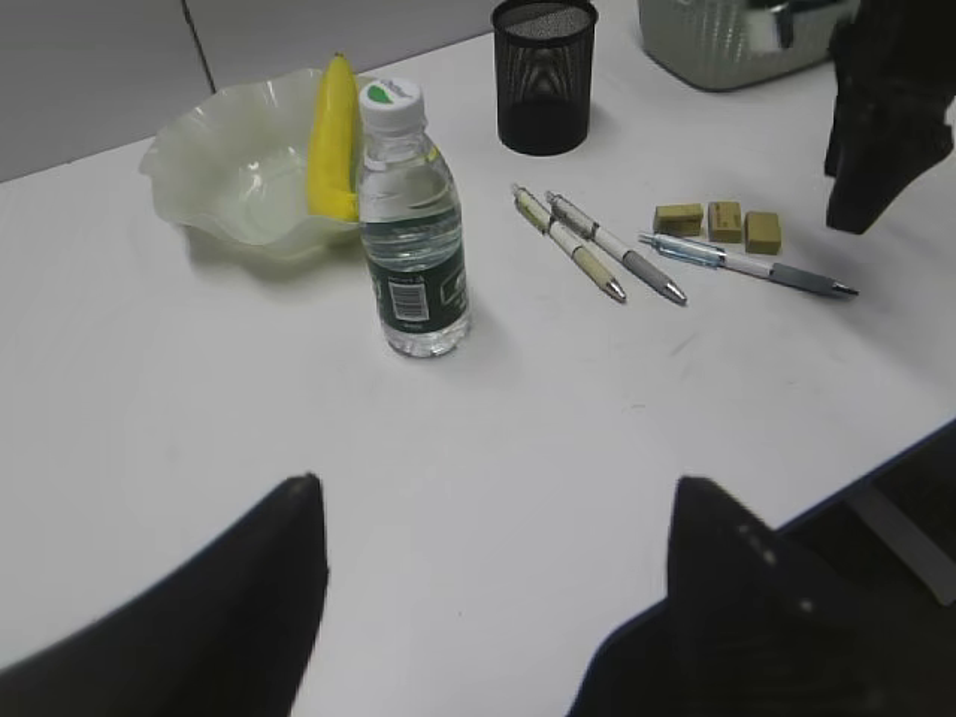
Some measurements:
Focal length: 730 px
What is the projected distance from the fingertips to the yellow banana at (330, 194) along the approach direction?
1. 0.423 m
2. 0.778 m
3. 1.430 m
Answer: 1
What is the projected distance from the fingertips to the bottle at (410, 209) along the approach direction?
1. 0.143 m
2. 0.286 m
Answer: 2
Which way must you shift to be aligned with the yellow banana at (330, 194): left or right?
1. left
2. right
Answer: 1
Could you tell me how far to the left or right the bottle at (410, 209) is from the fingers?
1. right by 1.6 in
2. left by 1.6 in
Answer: 2
